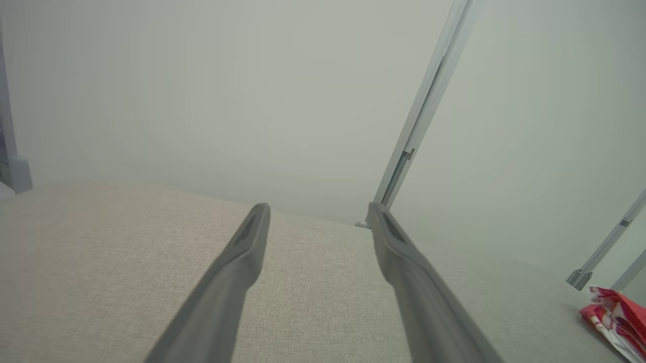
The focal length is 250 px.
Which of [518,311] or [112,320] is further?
[518,311]

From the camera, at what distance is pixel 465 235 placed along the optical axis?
32.44 inches

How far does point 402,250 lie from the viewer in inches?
3.01

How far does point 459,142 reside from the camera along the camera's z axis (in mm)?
704

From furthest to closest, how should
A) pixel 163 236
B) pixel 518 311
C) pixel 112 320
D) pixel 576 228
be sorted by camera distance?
pixel 576 228 → pixel 518 311 → pixel 163 236 → pixel 112 320

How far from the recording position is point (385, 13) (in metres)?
0.56

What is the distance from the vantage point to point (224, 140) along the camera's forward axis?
61.4 cm

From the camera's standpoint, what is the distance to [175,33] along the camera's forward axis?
0.49m

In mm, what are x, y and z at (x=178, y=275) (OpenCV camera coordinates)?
(-144, 101, 249)

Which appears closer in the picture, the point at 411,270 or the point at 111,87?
the point at 411,270

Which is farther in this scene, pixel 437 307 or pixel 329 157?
pixel 329 157

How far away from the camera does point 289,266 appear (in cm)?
30.2

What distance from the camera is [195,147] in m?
0.61

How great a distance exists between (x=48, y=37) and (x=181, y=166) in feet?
1.15

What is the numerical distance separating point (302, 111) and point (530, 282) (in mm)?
592

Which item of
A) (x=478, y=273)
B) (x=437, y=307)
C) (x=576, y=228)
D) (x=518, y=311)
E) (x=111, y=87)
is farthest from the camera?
(x=576, y=228)

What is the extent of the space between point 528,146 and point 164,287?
36.33 inches

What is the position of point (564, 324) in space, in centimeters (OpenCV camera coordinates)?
(36.1, 22.3, 34.8)

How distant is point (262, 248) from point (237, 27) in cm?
56.5

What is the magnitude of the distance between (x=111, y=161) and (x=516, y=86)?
1056 millimetres

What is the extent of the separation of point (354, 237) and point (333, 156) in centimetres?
29.8

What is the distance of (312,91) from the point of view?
1.973 ft

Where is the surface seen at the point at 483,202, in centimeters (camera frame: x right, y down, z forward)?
(51.2, 8.8, 78.0)
